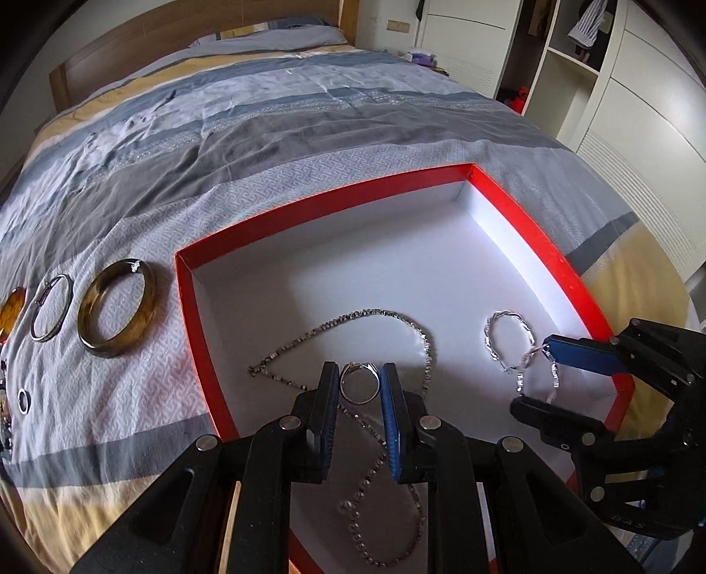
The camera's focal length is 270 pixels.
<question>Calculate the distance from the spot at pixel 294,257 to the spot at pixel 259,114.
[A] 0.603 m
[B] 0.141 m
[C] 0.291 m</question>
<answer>[C] 0.291 m</answer>
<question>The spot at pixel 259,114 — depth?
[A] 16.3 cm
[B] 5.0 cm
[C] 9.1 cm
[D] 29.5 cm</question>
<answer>[D] 29.5 cm</answer>
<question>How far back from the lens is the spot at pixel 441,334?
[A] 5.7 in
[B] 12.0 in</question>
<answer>[A] 5.7 in</answer>
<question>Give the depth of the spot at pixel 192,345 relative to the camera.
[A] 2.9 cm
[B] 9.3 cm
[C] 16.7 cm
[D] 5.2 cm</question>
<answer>[B] 9.3 cm</answer>
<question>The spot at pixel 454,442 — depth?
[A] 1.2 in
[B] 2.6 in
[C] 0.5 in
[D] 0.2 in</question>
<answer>[B] 2.6 in</answer>
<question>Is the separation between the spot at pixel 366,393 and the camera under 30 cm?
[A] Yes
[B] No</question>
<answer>[A] Yes</answer>
